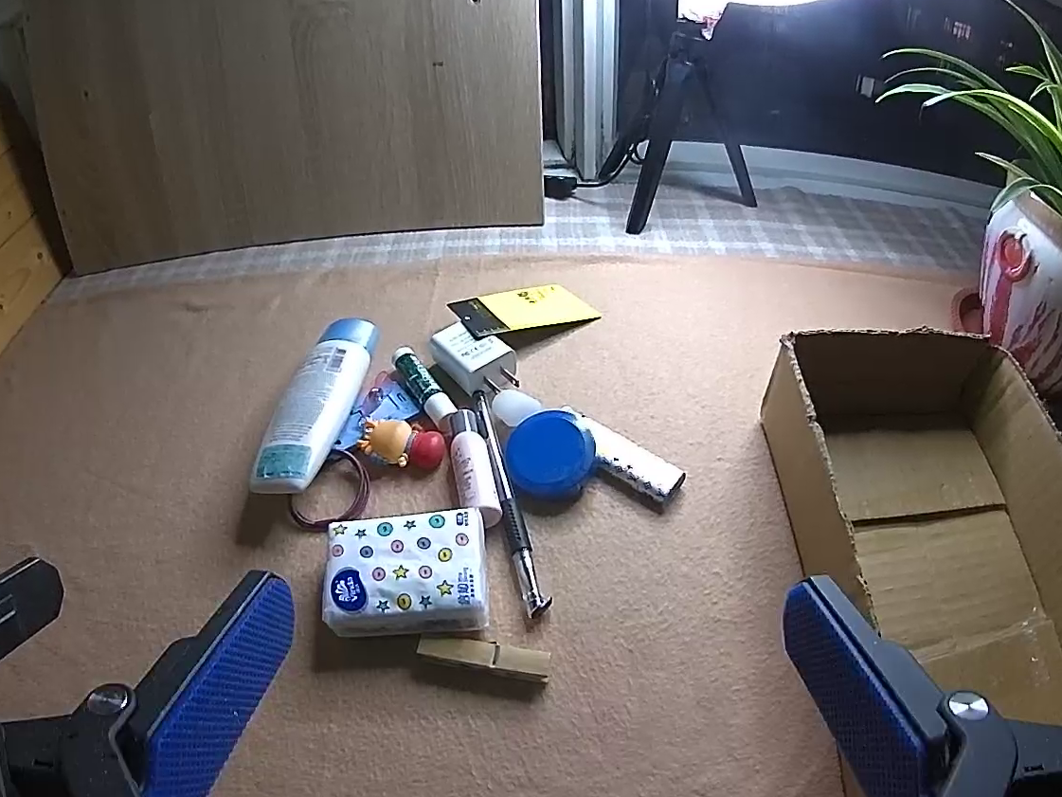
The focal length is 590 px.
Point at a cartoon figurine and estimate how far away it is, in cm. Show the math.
Pixel: (393, 441)
Edge pixels: (364, 433), (444, 455)
Size in pixels = √((444 - 364)² + (455 - 433)²) = 83 px
Physical size ≈ 4.8 cm
Distance from the camera = focal length × physical size / size in pixels = 590 × 4.8 / 83 = 34.1 cm
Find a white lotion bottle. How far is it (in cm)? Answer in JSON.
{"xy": [315, 407], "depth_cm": 31.9}
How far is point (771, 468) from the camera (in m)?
0.318
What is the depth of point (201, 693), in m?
0.070
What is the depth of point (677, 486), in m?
0.308
